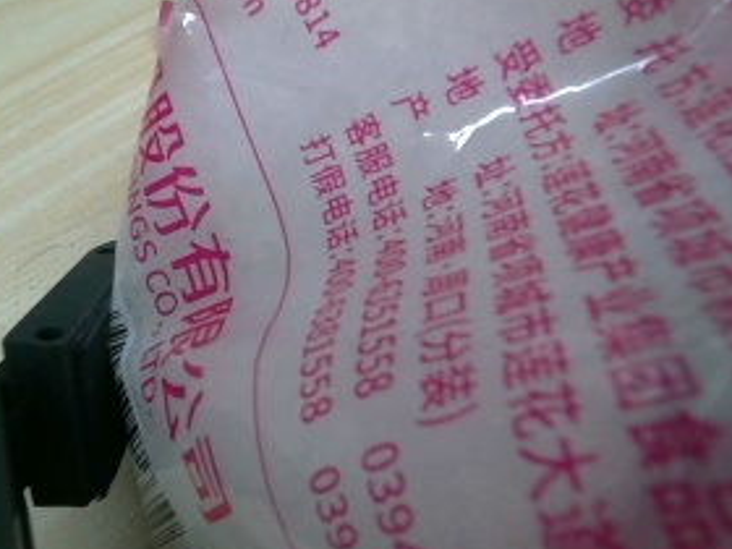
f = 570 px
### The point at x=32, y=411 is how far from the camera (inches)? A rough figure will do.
Around 3 in

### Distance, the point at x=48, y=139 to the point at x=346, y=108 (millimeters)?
Around 76 mm

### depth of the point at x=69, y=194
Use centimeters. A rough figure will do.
Around 11 cm

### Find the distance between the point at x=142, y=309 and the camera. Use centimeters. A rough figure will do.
Around 8 cm

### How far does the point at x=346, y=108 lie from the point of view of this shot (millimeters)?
Around 83 mm

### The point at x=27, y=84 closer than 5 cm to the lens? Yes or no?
No

